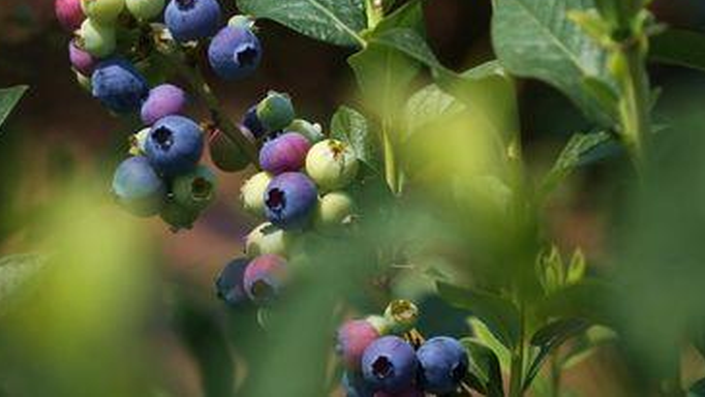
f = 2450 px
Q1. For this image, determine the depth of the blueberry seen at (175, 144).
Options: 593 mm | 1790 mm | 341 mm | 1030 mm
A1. 593 mm

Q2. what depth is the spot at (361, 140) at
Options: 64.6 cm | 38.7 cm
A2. 64.6 cm

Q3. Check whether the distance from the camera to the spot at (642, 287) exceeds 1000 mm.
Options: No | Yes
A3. No

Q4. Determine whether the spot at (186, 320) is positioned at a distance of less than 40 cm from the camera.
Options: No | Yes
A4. No

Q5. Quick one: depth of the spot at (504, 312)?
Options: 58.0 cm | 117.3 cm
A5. 58.0 cm

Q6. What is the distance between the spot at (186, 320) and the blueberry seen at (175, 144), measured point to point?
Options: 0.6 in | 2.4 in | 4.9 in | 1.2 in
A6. 2.4 in

